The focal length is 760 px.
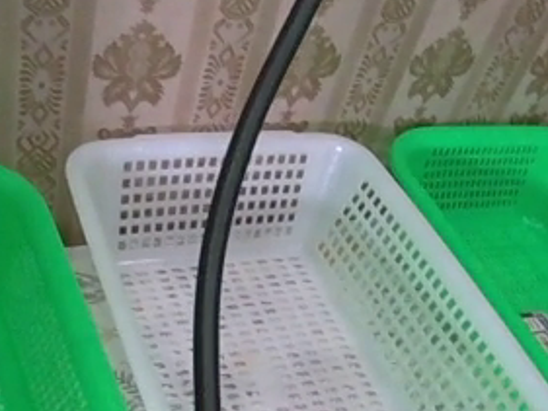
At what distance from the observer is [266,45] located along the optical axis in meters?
0.610

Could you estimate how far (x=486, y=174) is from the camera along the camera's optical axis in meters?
0.792

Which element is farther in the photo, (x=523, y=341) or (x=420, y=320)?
(x=420, y=320)

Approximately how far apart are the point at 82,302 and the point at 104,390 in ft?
0.221

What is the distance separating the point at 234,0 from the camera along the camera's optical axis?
0.572m

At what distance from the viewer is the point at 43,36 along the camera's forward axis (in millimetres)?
524

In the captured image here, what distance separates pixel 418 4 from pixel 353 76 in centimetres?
7.4

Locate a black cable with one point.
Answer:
(215, 230)

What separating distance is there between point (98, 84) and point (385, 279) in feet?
0.887

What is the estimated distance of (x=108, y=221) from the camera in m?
0.603

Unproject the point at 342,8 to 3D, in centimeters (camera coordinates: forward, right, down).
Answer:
(62.0, 5.1, -15.0)

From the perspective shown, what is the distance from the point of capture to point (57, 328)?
1.492ft

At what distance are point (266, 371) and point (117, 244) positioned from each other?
0.161 meters

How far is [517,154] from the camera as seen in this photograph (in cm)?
79.6

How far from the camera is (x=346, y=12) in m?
0.623

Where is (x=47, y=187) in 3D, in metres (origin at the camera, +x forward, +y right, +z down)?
(0.607, -0.183, -0.014)

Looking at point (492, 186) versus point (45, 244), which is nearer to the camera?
point (45, 244)

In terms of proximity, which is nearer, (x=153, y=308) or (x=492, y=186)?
(x=153, y=308)
